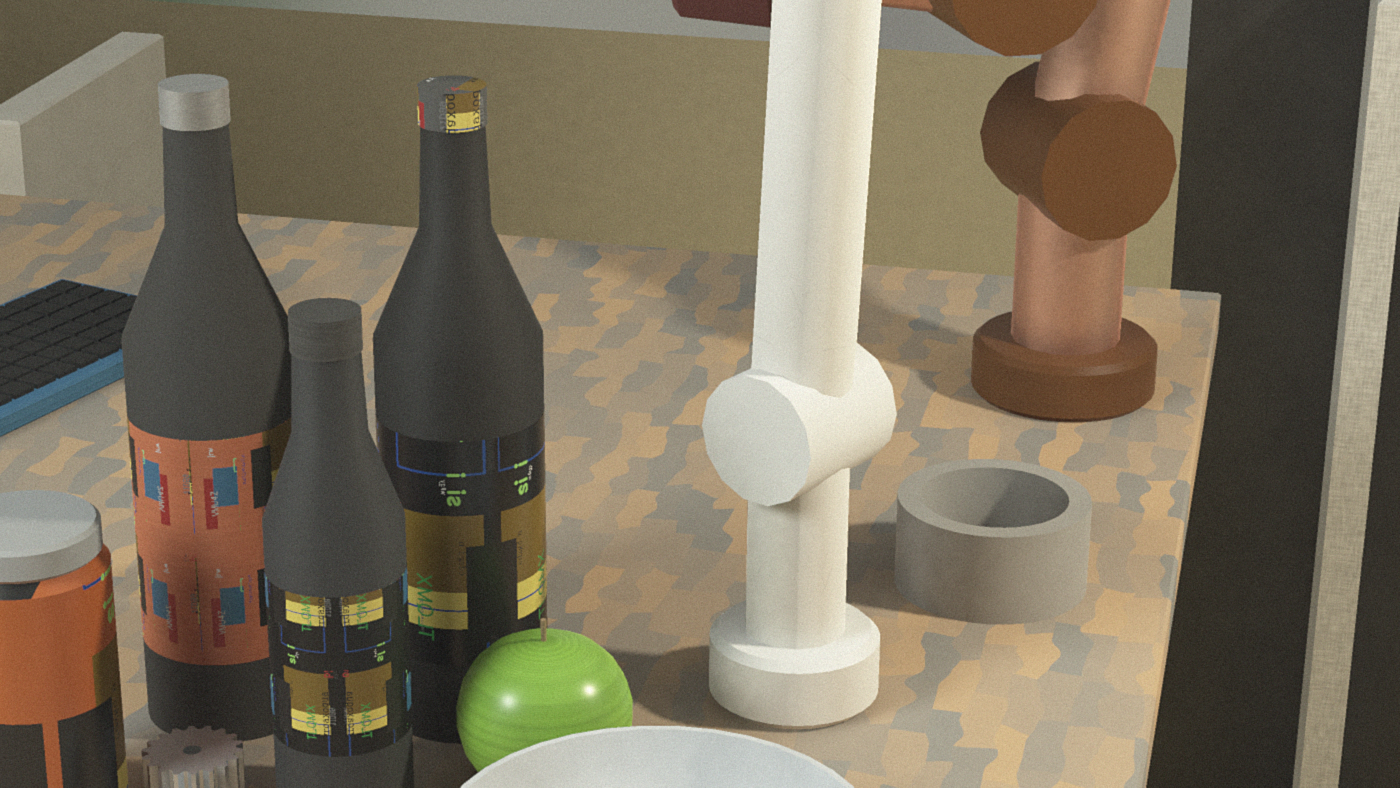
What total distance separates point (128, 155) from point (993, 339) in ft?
6.430

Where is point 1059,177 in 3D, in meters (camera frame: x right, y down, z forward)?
(0.204, -0.123, 1.596)

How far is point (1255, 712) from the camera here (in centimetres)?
272.7

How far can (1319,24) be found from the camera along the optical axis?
8.115 ft

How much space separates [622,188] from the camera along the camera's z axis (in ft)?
15.975

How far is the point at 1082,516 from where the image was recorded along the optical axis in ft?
4.631

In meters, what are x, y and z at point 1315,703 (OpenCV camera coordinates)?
(0.515, 0.259, 2.349)

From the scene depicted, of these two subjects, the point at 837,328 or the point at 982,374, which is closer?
the point at 837,328

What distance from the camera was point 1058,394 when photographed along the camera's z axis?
1.644m

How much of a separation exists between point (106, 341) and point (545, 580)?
0.528 m

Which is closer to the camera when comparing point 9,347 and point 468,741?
point 468,741

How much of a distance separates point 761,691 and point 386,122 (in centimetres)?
403.8

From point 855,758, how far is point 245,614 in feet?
0.930

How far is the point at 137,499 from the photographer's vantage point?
1261 millimetres

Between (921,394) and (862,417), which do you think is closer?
(862,417)

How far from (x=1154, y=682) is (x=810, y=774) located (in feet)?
0.854

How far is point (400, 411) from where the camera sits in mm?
1235

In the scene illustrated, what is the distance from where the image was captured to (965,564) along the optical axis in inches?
54.99

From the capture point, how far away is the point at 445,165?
3.966 feet

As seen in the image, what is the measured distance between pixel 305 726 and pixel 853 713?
0.265 m

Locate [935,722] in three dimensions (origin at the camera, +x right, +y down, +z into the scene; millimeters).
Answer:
(110, 153, 1310)
